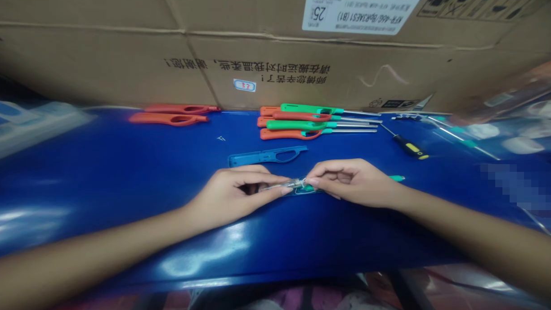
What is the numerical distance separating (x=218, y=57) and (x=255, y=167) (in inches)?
10.02

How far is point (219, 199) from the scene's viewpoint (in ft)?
0.539

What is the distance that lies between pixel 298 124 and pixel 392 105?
28.4 cm

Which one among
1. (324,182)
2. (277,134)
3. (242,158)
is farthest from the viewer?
(277,134)

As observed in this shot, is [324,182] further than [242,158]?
No

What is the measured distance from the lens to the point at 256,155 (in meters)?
0.273

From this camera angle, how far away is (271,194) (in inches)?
7.21

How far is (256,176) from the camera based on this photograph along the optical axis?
0.181 metres

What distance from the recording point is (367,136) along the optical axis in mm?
321

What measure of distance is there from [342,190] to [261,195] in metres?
0.101

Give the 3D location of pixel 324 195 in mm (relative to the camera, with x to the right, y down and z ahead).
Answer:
(74, 81, 212)

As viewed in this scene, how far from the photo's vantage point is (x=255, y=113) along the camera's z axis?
35.6cm

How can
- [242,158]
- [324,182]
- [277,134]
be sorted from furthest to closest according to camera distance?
[277,134] > [242,158] > [324,182]

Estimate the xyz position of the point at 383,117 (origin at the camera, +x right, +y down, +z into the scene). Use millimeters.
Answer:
(287, -130, 367)

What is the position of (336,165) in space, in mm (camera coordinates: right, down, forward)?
(81, 18, 189)

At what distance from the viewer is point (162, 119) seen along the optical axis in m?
0.316

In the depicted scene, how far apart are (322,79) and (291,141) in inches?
6.81

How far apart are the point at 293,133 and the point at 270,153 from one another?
0.077 m

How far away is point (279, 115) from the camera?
298mm

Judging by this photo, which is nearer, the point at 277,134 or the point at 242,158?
the point at 242,158

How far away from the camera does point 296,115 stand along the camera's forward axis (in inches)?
11.97

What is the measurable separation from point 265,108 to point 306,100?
0.101 metres
